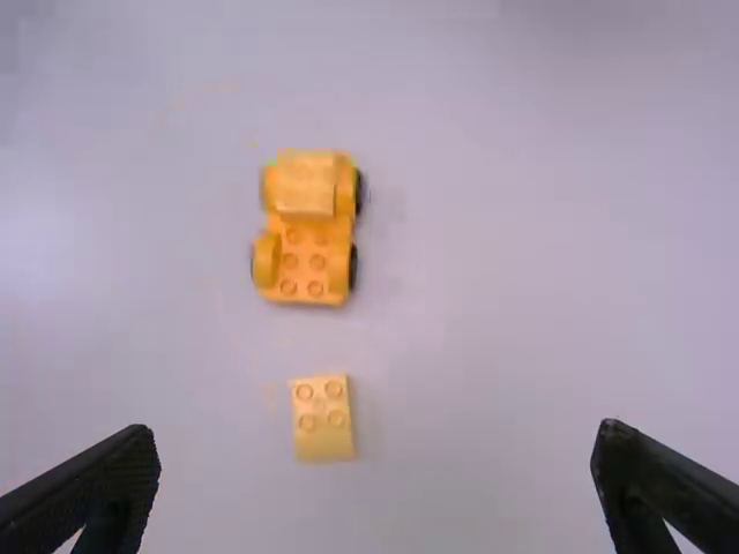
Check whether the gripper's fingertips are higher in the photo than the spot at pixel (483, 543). Yes.
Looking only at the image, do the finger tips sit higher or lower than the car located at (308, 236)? In the image, the finger tips appear lower than the car located at (308, 236).
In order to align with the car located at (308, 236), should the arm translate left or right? The car located at (308, 236)? left.
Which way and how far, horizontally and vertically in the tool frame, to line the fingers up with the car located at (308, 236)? To line the gripper up with the car located at (308, 236) in its own frame, it should move 1.5 in left and 0.8 in down.
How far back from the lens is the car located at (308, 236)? The car located at (308, 236) sits about 10.7 in away.
